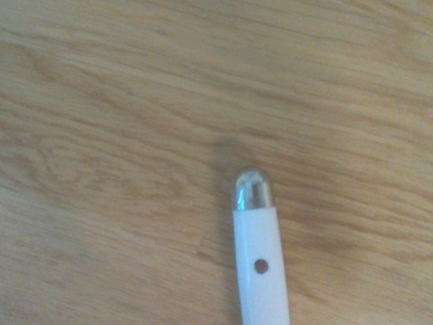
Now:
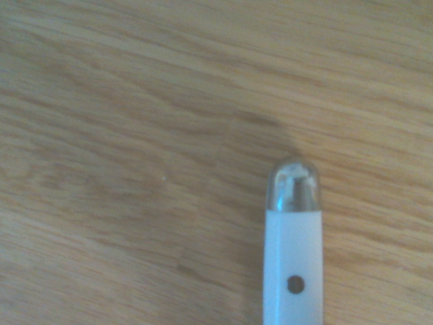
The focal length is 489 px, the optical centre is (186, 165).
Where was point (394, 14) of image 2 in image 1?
[367, 49]
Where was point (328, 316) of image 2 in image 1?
[320, 293]
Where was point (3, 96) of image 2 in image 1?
[56, 116]
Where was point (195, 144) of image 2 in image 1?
[210, 154]
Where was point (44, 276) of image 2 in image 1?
[87, 262]
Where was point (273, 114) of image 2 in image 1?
[272, 129]
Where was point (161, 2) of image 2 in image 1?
[182, 41]
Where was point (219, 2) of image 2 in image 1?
[229, 41]
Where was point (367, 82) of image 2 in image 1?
[347, 103]
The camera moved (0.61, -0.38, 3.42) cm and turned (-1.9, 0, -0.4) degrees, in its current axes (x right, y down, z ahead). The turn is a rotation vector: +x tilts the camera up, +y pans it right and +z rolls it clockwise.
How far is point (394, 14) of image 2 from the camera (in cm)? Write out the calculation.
In image 1: (367, 49)
Lens distortion: small
Without the rotation = (367, 49) rotated by (1.9, 0, 0.4) degrees = (369, 33)
Disparity in x = 369 - 394 = -25 px
Pixels from centre = 369 - 186 = 183 px
Depth = (focal length · move right - pixels from centre · move ahead) / disparity = (489 · 0.61 - 183 · 3.42) / (-25) = (298.29 - 625.86) / (-25) = -327.57 / (-25) = 13.1 cm
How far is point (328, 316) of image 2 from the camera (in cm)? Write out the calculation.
In image 1: (320, 293)
Lens distortion: small
Without the rotation = (320, 293) rotated by (1.9, 0, 0.4) degrees = (318, 277)
Disparity in y = 277 - 316 = -39 px
Pixels from centre = 277 - 165 = 112 px
Depth = (focal length · move down - pixels from centre · move ahead) / disparity = (489 · (-0.38) - 112 · 3.42) / (-39) = (-185.82 - 383.04) / (-39) = -568.86 / (-39) = 14.6 cm
